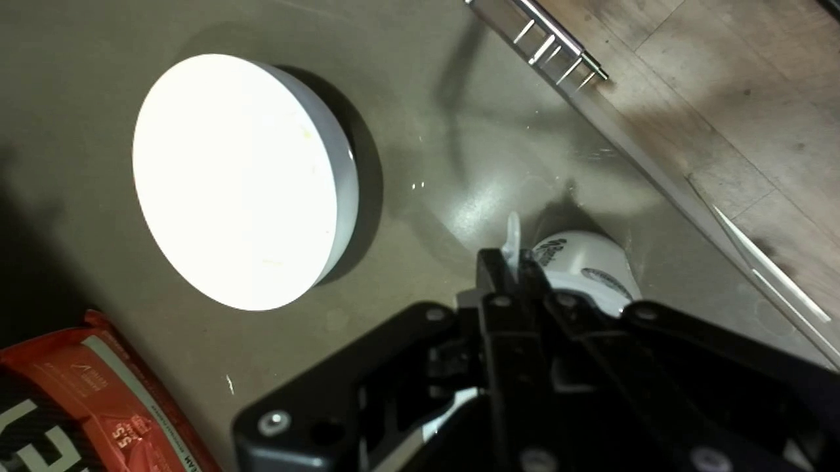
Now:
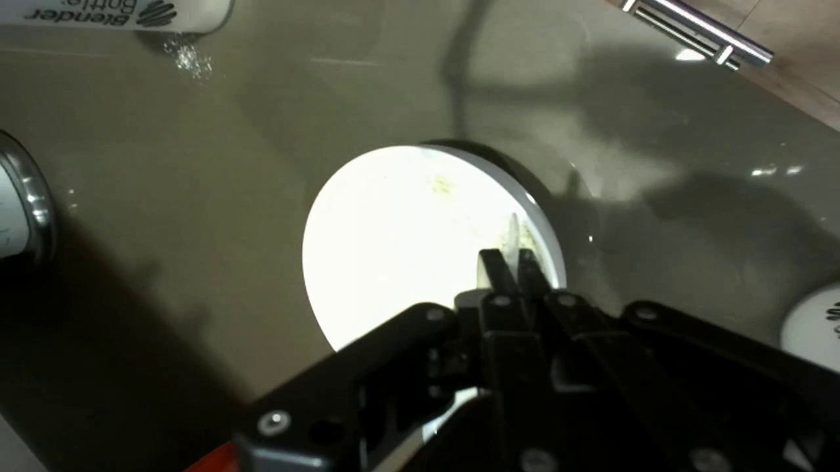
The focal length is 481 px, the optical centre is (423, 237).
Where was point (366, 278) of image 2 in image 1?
[191, 177]
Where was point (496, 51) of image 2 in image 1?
out of view
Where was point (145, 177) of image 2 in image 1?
[8, 58]
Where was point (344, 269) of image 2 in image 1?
[172, 166]
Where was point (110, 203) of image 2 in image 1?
out of view
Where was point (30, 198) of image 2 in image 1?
out of view
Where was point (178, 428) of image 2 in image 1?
[22, 321]
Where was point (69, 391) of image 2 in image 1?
out of view
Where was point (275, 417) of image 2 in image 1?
on the gripper
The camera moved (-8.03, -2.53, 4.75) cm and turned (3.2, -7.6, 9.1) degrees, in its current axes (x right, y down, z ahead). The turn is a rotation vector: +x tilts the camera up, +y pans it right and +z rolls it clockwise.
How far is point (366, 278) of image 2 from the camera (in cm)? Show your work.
Match in image 1: (191, 177)
Lens distortion: small
Without the rotation = (191, 177) rotated by (-3.2, 7.6, -9.1) degrees = (262, 237)
Shift in x = 262 - 366 = -104 px
Pixels from centre = 262 - 423 = -161 px
Depth = (focal length · move right - pixels from centre · move ahead) / shift = (481 · (-8.03) - (-161) · 4.75) / (-104) = (-3862.43 - (-764.75)) / (-104) = -3097.68 / (-104) = 29.8 cm
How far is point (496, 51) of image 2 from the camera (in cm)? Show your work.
Match in image 1: out of view, so can't triangulate
Estimated depth ≈ 28.6 cm
